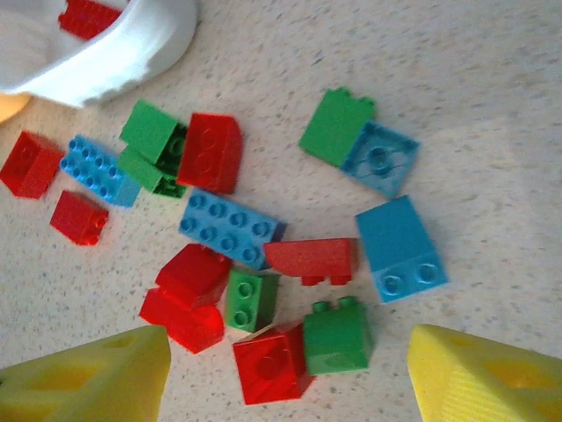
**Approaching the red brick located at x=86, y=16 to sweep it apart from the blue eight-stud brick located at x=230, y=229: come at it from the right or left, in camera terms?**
right

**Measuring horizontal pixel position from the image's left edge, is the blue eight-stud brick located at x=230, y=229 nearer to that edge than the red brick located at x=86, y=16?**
no

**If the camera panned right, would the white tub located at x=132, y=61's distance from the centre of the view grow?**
yes

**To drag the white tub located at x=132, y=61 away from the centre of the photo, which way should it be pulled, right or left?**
left

